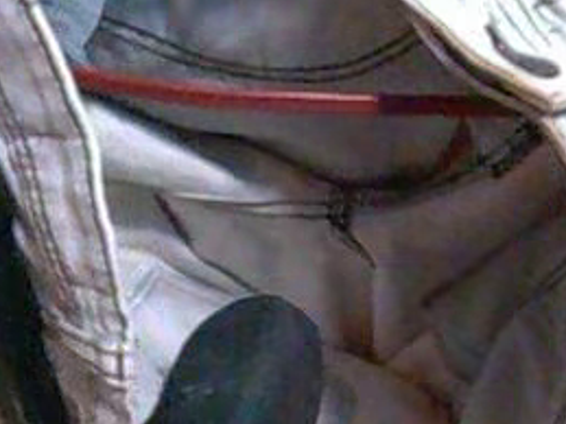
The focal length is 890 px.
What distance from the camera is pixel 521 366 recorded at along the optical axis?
325mm

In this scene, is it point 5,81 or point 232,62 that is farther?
point 232,62

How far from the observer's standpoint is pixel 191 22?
1.082 feet

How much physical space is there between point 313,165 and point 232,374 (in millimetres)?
302

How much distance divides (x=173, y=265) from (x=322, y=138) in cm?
10.3

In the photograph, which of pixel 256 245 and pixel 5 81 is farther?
pixel 256 245

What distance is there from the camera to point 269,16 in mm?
320

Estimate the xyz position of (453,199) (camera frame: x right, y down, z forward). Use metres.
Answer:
(0.068, -0.005, 0.349)

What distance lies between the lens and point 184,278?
42.2 centimetres

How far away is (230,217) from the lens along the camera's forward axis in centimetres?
39.9

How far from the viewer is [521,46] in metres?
0.266

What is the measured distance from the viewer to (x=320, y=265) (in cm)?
39.8

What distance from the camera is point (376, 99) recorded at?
0.316 m

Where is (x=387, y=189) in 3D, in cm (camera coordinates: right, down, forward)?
(4.5, -0.9, 37.2)

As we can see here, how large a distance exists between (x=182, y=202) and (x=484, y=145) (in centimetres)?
14.0

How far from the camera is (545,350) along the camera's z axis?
0.314 metres

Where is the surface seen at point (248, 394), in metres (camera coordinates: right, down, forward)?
(-0.003, 0.016, 0.078)

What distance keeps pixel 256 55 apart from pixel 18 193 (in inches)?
4.27

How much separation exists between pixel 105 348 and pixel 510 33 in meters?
0.154

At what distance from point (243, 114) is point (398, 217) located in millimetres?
76
